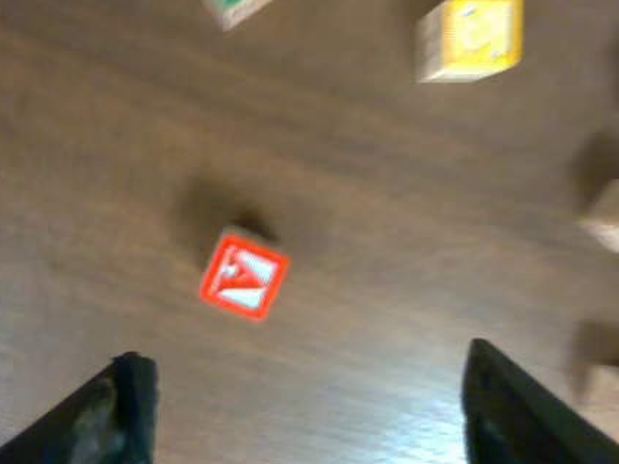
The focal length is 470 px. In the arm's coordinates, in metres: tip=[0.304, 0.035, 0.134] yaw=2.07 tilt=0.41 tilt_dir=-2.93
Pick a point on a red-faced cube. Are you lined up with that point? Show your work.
Red-faced cube: at (245, 272)
Spot straight below the gripper: (261, 272)
Error right in the image ~ -0.006 m
Error up in the image ~ 0.000 m
Image right, in the arm's axes = (cos(yaw), sin(yaw)) = (cos(2.07), sin(2.07)) = (-0.479, 0.878)
Image up, in the arm's axes = (-sin(yaw), cos(yaw)) = (-0.878, -0.479)
Move = error right * image right + error up * image up = -0.006 * (-0.479, 0.878) + 0.000 * (-0.878, -0.479) = (0.003, -0.005) m
Goal = tip + move = (0.304, 0.035) + (0.003, -0.005) = (0.307, 0.030) m
Length of the move = sqrt(0.003**2 + (-0.005)**2) = 0.006 m
Lined up (within 0.02 m)? 0.006 < 0.02, so yes
